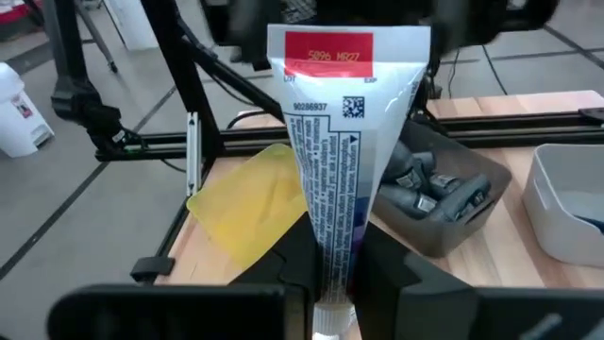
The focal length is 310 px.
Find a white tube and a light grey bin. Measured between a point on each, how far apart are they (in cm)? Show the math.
White tube: pixel (349, 70), depth ≈ 6.8 cm
Light grey bin: pixel (567, 185), depth ≈ 43.8 cm
Gap across the image ≈ 37.5 cm
Depth gap = 43.8 - 6.8 = 37.0 cm
Distance = sqrt(gap across the image^2 + depth gap^2) = sqrt(37.5^2 + 37.0^2) = 52.7 cm
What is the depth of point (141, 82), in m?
3.272
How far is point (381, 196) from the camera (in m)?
0.422
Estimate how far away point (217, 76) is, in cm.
51.5
